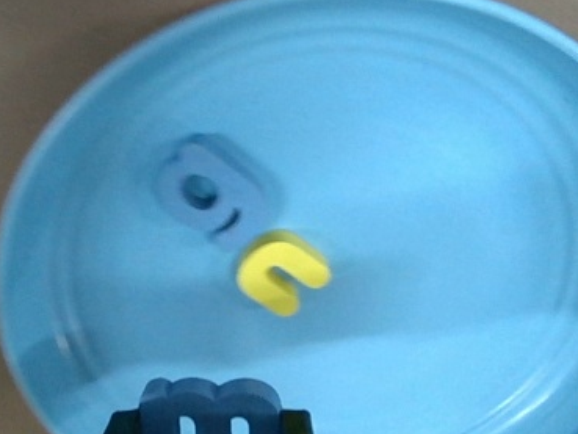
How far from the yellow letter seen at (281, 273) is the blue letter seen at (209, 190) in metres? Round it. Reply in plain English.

~0.04 metres

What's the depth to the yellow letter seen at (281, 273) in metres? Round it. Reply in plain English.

Looks like 0.19 metres.

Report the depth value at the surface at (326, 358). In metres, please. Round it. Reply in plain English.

Somewhere near 0.21 metres.

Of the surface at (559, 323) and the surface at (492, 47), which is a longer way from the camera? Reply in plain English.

Probably the surface at (559, 323).

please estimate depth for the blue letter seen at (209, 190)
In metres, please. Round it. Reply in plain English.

0.18 metres, roughly.

